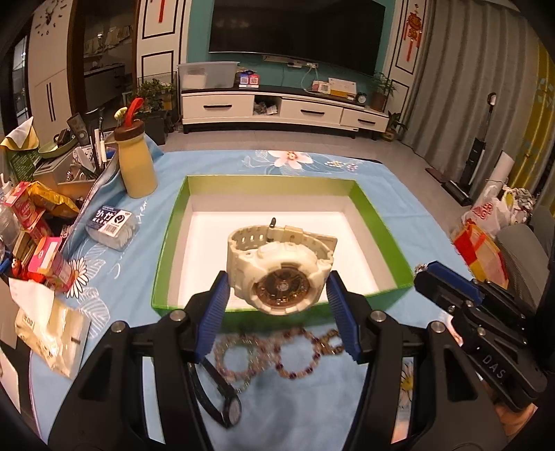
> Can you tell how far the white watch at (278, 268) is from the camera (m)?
approximately 0.093 m
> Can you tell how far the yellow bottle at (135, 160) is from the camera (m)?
approximately 0.307 m
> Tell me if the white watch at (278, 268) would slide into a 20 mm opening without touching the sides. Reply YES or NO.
NO
